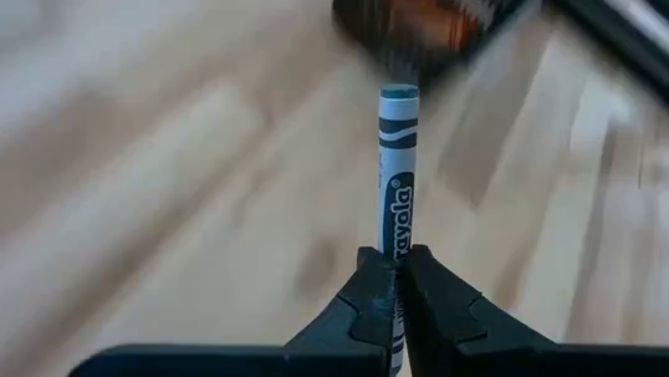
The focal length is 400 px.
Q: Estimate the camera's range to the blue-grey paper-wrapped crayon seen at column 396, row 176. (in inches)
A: 3.6 in
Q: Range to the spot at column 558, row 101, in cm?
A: 35.5 cm
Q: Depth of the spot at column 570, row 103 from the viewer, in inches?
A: 14.2 in
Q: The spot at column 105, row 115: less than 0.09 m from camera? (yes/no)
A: no
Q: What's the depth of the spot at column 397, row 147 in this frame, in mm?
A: 89 mm
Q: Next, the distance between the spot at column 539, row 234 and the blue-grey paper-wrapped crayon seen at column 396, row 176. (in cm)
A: 22.8 cm
